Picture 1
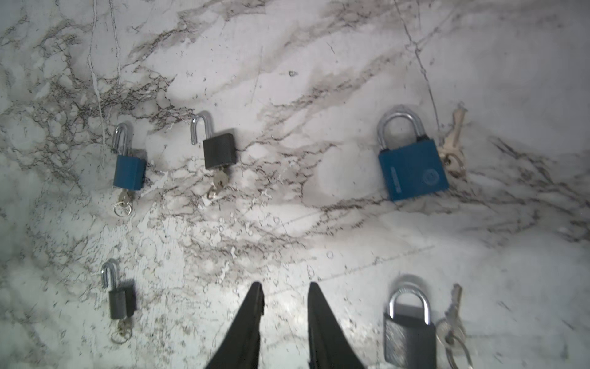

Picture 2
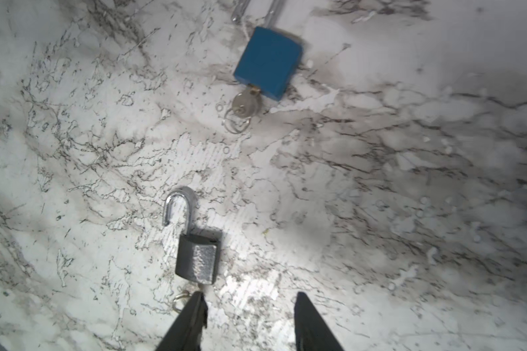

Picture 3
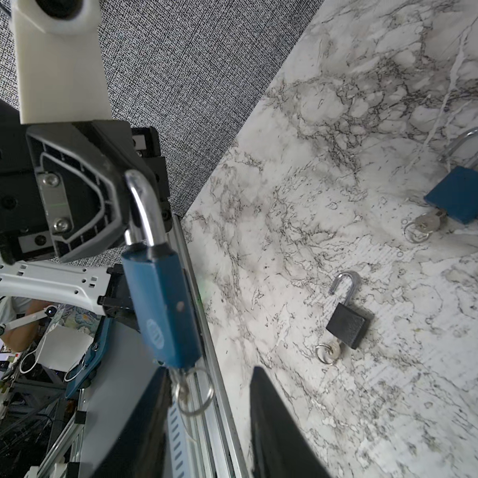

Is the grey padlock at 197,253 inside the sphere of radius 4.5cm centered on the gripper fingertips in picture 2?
no

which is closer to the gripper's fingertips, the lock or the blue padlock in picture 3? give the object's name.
the blue padlock

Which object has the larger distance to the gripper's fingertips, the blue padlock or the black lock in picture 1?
the blue padlock

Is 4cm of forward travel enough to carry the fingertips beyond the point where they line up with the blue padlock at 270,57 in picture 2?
no

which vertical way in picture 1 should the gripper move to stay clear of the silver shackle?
down

